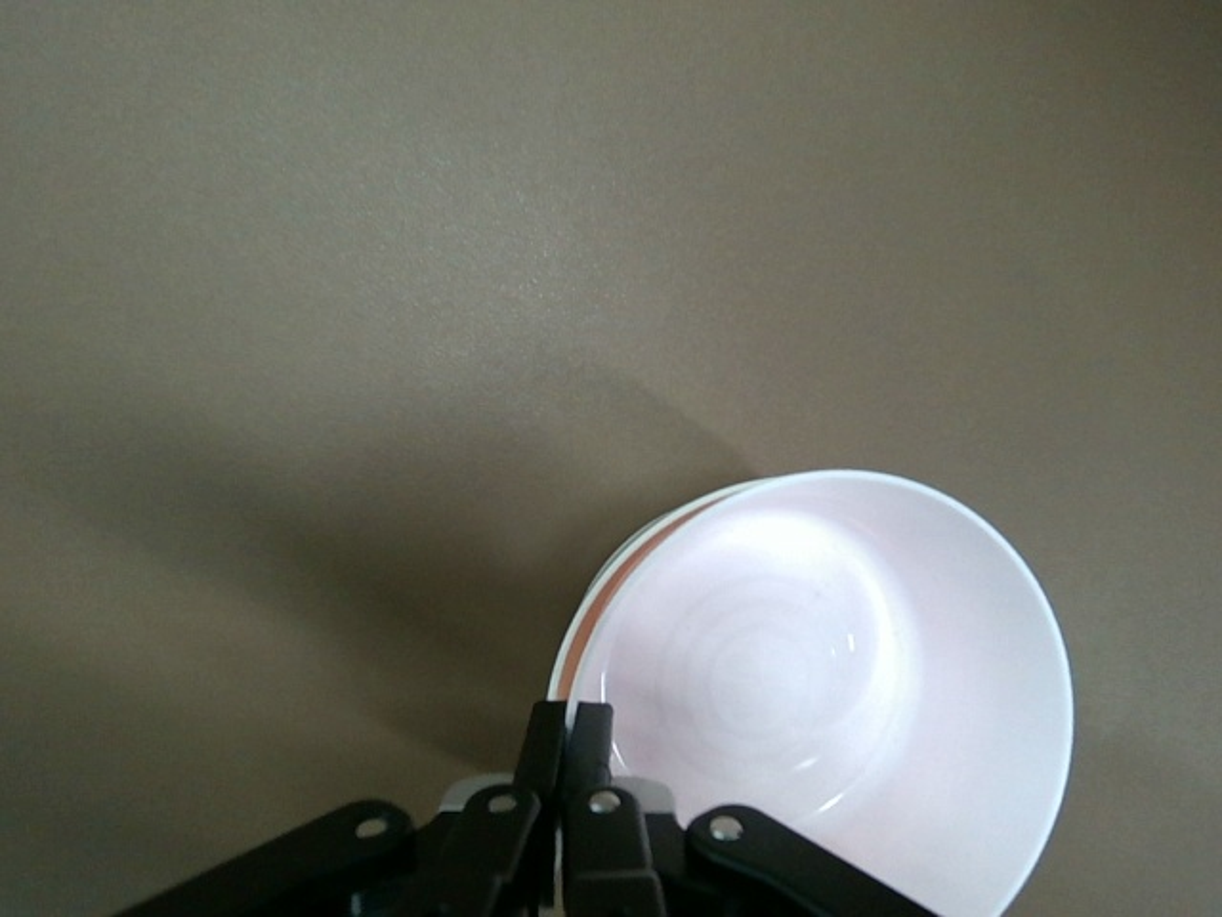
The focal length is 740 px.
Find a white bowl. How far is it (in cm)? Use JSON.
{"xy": [825, 650], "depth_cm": 20.9}
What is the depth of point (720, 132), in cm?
21.1
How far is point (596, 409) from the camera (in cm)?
21.5
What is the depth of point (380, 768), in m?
0.22
